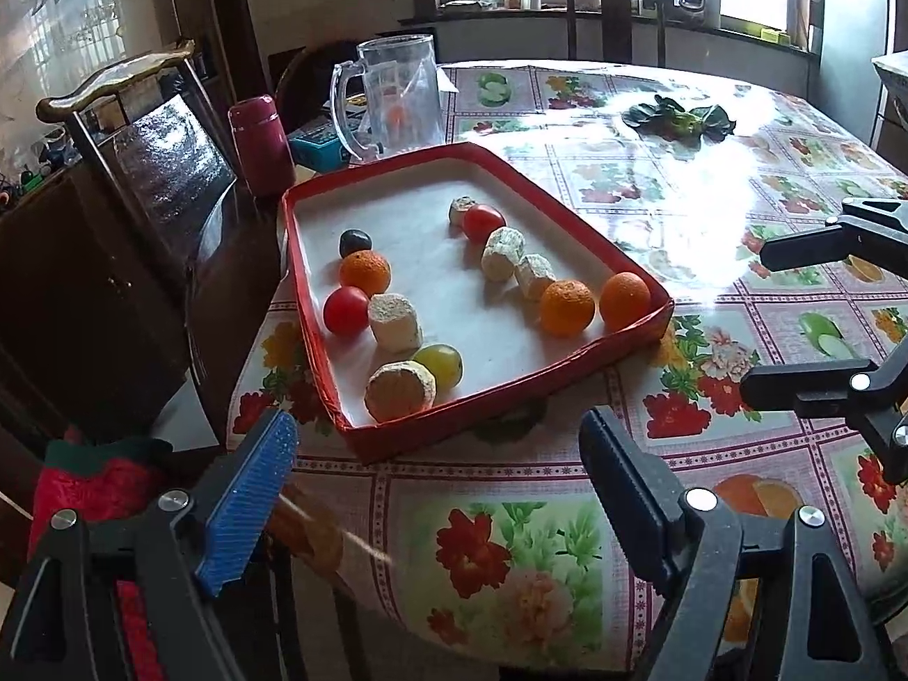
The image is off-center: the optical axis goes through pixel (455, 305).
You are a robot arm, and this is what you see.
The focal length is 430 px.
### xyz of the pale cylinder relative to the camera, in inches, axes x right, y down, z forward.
(-0.9, 0.5, 9.6)

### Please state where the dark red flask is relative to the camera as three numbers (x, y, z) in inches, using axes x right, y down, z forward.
(-9.1, -7.4, 19.8)

